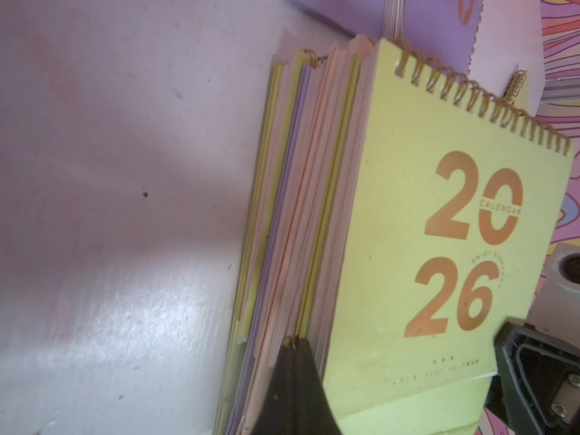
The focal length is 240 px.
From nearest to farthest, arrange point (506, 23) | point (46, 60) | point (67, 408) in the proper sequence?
1. point (46, 60)
2. point (67, 408)
3. point (506, 23)

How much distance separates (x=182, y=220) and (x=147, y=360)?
0.204ft

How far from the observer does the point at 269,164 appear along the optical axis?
0.383 feet

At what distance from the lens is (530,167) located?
12.6 centimetres

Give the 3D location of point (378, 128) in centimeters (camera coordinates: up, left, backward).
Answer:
(3.0, -3.1, -8.6)

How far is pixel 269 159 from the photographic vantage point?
117 millimetres

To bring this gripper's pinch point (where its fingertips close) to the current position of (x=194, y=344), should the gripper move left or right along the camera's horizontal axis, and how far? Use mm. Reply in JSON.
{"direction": "left", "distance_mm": 49}

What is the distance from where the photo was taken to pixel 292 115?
0.363 feet

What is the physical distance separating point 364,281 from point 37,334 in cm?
11.7

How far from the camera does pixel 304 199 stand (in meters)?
0.10

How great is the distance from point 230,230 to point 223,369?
3.04 inches

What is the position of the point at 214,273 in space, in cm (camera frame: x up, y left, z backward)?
(-2.6, 3.8, -12.2)

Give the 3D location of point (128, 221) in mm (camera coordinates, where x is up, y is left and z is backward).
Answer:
(-1, 62, -93)

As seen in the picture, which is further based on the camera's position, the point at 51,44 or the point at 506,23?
the point at 506,23

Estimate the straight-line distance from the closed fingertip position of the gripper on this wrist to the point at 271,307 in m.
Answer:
0.02

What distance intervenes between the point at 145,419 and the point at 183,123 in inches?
5.10

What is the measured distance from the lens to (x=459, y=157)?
104 millimetres

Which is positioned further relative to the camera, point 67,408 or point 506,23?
point 506,23

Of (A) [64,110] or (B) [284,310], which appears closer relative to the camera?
(A) [64,110]

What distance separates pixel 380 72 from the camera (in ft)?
0.27

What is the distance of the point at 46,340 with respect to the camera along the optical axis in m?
0.09

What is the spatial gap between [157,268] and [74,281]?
27 millimetres

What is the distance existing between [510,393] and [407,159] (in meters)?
0.17

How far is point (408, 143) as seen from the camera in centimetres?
9.2

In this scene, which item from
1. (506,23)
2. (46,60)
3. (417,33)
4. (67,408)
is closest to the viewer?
(46,60)

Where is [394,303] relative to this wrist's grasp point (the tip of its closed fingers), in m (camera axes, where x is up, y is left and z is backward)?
(0.015, -0.044, -0.008)

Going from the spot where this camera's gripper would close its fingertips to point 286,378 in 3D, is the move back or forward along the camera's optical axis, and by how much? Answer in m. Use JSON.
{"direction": "back", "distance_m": 0.023}
